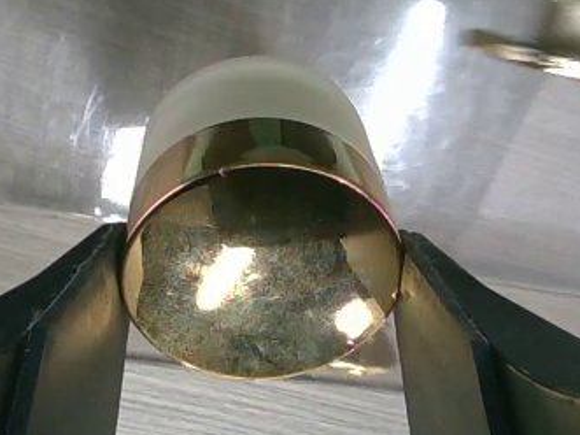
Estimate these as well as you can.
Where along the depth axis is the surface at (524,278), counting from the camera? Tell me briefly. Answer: The surface at (524,278) sits about 10.9 in away.
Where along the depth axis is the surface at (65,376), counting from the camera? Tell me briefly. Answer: The surface at (65,376) sits about 3.8 in away.
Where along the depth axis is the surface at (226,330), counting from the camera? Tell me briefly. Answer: The surface at (226,330) sits about 5.4 in away.
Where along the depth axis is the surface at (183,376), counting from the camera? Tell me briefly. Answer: The surface at (183,376) sits about 10.8 in away.
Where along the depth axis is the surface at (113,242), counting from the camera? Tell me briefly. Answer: The surface at (113,242) sits about 5.2 in away.
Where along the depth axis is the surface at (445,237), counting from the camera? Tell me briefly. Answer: The surface at (445,237) sits about 10.4 in away.
